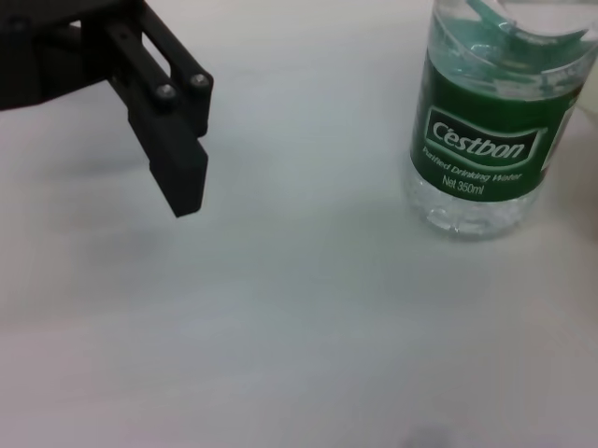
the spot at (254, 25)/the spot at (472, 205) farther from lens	The spot at (254, 25).
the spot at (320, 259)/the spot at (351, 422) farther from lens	The spot at (320, 259).
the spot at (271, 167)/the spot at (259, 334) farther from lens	The spot at (271, 167).
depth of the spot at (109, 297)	24.3 centimeters.
